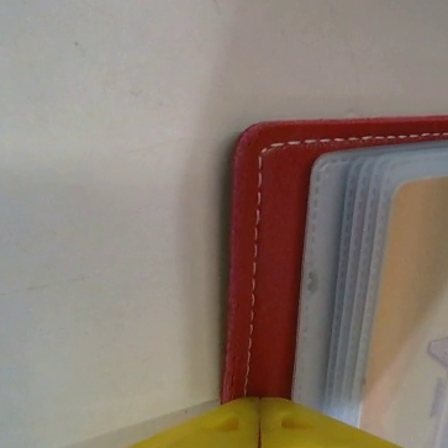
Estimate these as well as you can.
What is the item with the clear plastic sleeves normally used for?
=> It is normally used for storing and carrying cards.
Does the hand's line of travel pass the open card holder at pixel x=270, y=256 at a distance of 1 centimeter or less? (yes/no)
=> No
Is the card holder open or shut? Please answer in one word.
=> Open
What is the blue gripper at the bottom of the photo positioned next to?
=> The gripper is yellow, not blue; it is next to the card holder.
